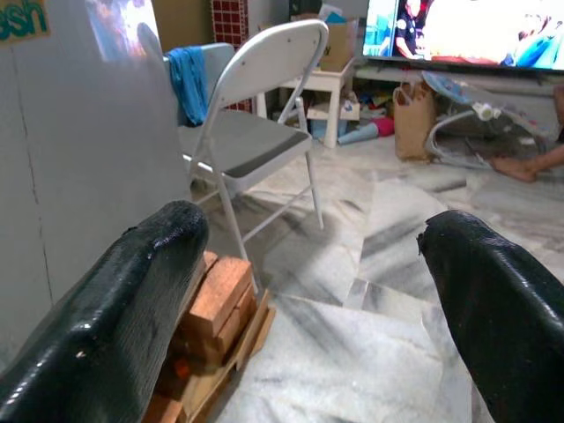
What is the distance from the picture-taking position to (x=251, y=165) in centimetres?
96.1

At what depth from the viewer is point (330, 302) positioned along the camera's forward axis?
105.6 centimetres

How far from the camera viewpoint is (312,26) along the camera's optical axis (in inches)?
33.38

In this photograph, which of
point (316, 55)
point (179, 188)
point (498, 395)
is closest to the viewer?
point (498, 395)

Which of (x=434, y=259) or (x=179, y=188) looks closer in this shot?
(x=434, y=259)

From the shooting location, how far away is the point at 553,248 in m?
1.23

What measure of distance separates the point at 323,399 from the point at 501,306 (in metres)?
0.88

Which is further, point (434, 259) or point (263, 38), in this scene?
point (263, 38)

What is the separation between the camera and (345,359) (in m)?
0.91

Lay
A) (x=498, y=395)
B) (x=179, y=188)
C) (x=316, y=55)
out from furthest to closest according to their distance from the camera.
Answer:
1. (x=316, y=55)
2. (x=179, y=188)
3. (x=498, y=395)

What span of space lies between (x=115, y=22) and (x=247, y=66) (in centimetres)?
33.2

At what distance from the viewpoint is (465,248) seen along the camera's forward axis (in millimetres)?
81

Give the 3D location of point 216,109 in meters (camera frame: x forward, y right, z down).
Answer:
(0.808, -0.149, -0.225)

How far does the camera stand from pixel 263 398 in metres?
0.83

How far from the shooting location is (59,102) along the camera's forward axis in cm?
40.6

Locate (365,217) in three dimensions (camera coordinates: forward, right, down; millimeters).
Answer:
(1391, 326, 34)

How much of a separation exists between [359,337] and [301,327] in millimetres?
157

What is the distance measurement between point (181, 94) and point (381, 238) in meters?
0.83

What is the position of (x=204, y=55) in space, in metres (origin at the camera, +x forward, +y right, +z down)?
(1.109, -0.244, -0.481)

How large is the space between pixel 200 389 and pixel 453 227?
88.8cm

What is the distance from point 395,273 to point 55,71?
1038mm

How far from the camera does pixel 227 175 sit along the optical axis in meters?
0.92
